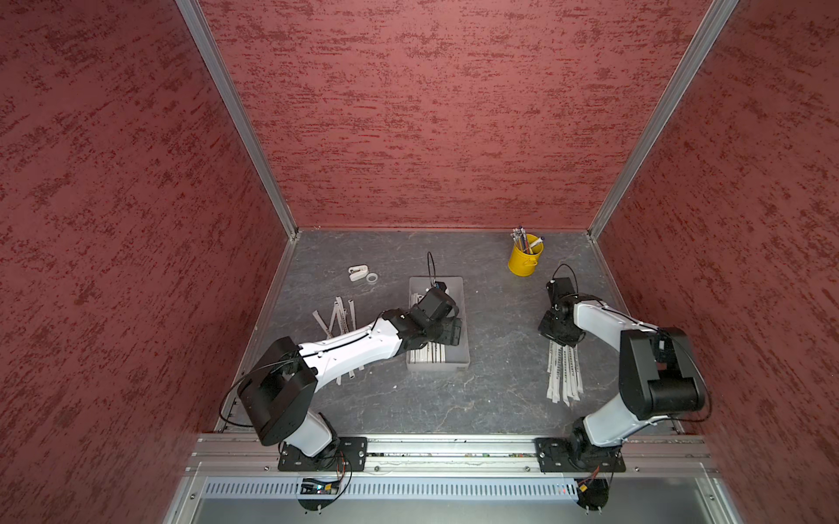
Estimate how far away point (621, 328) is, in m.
0.539
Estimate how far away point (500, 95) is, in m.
0.866
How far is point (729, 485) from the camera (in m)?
0.716
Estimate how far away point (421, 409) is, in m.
0.825
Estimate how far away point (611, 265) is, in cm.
116.7
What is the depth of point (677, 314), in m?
0.859
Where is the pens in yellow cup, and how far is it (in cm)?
(518, 233), 97.6 cm
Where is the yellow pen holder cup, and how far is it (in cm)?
(522, 263), 104.5 cm
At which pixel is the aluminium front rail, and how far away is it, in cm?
(650, 453), 77.4 cm
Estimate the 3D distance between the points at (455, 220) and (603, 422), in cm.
81.7
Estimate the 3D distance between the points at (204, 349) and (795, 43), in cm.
140.9
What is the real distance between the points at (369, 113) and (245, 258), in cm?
57.7
